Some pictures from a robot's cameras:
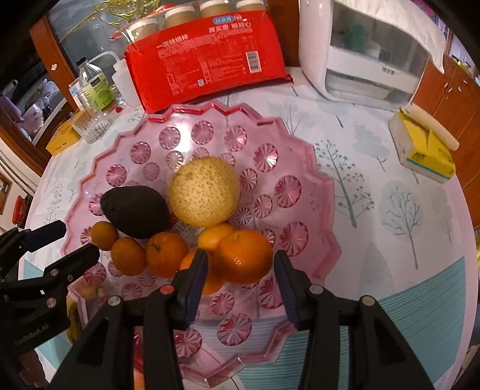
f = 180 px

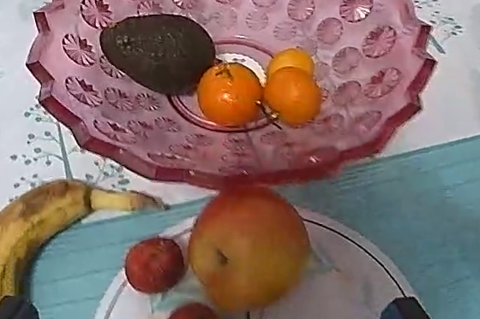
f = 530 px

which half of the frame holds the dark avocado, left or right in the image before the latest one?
left
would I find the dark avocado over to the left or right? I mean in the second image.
left
